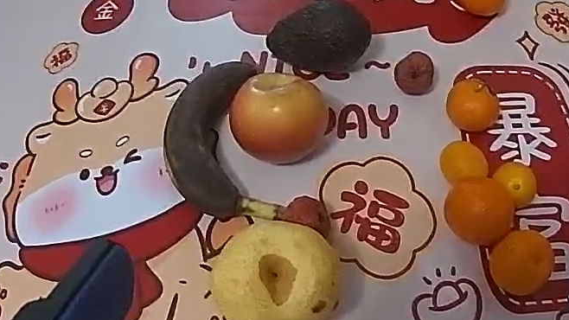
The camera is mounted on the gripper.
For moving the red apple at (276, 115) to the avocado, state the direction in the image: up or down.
up
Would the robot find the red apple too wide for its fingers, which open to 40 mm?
Yep
